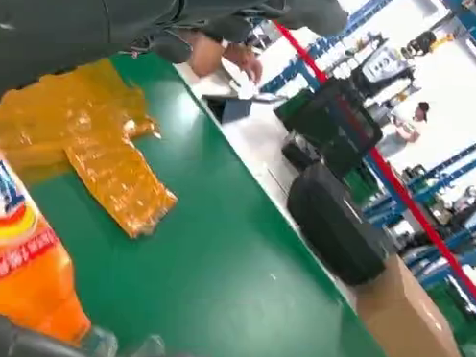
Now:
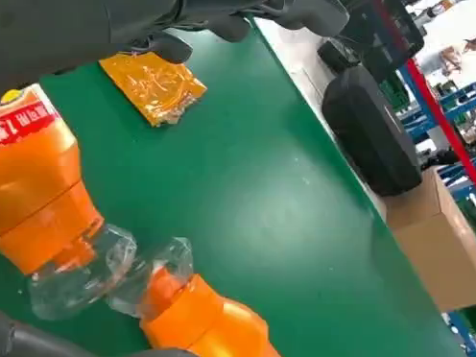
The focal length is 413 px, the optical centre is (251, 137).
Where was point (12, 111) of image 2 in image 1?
[28, 240]
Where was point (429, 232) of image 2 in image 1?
[397, 318]
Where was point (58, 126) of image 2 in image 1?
[57, 249]
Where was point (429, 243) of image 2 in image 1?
[398, 329]
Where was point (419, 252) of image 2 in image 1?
[391, 339]
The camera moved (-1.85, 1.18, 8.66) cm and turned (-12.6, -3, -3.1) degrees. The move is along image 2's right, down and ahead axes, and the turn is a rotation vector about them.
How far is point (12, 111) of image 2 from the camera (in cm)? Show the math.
Same point in image 1: (28, 240)
Lens distortion: small
Without the rotation = (28, 240) rotated by (12.6, 3, 3.1) degrees = (58, 135)
Parallax in x = 58 - 12 = 46 px
Pixels from centre = 58 - 251 = -193 px
Depth = (focal length · move right - pixels from centre · move ahead) / parallax = (413 · (-1.85) - (-193) · 8.66) / 46 = (-764.05 - (-1671.38)) / 46 = 907.33 / 46 = 19.7 cm
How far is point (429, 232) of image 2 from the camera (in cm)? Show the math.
Same point in image 1: (397, 318)
Lens distortion: small
Without the rotation = (397, 318) rotated by (12.6, 3, 3.1) degrees = (403, 228)
Parallax in x = 403 - 429 = -26 px
Pixels from centre = 403 - 251 = 152 px
Depth = (focal length · move right - pixels from centre · move ahead) / parallax = (413 · (-1.85) - 152 · 8.66) / (-26) = (-764.05 - 1316.32) / (-26) = -2080.37 / (-26) = 80.0 cm
